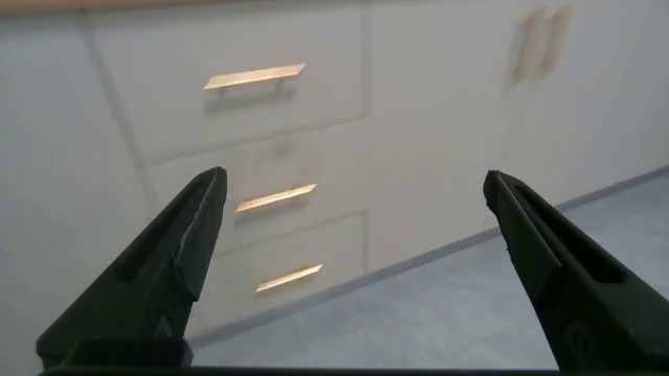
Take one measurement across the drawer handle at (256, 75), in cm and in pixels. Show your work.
Real size ≈ 15.3 cm
Edges: (207, 83), (302, 69)
Apparent size = √((302 − 207)² + (83 − 69)²) = 96 px
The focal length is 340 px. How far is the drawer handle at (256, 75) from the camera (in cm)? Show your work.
Depth = focal length × real size / apparent size = 340 × 15.3 / 96 = 54.2 cm
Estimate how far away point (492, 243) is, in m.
1.06
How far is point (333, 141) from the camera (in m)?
0.66
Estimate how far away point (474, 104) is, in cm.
76.4
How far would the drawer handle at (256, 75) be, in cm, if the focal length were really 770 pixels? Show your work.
Depth = focal length × real size / apparent size = 770 × 15.3 / 96 = 122.7 cm
